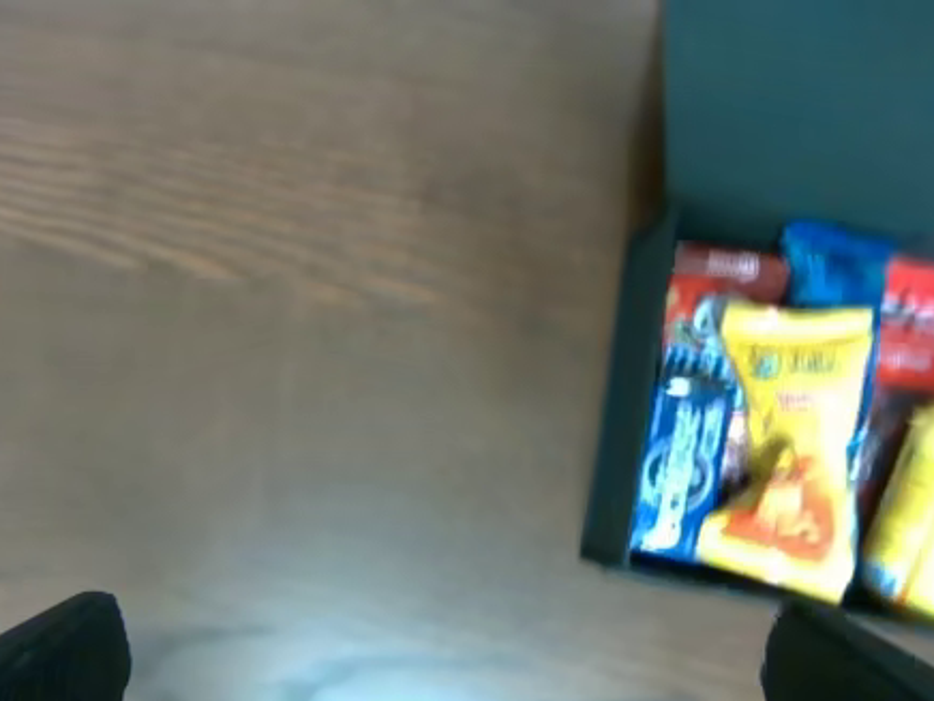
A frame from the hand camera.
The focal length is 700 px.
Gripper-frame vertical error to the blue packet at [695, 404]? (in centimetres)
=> 7.0 cm down
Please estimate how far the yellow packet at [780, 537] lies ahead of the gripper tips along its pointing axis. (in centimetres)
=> about 16.6 cm
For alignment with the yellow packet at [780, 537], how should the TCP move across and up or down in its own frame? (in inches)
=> 5.7 in to the right, 4.5 in down
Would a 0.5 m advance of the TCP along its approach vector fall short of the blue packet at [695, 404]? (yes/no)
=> no
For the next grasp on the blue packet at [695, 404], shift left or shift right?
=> right
